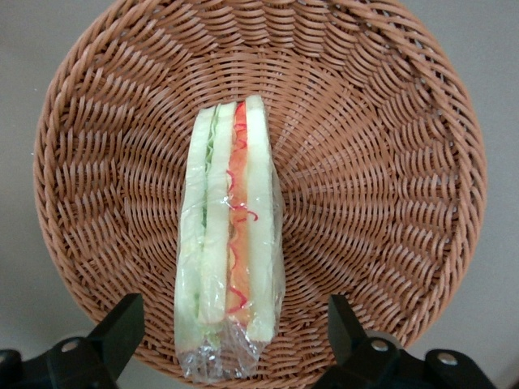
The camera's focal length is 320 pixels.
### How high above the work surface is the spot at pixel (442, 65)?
56 mm

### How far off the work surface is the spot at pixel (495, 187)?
0 mm

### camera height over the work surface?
250 mm

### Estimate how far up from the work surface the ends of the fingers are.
105 mm

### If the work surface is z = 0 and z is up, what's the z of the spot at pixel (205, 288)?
118 mm

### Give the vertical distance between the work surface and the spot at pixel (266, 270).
108 mm

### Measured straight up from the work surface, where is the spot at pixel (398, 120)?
22 mm

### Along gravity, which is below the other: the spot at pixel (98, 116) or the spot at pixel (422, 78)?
The spot at pixel (98, 116)

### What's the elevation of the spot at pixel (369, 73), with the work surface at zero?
27 mm

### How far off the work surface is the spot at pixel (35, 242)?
0 mm

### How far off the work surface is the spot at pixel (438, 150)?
45 mm

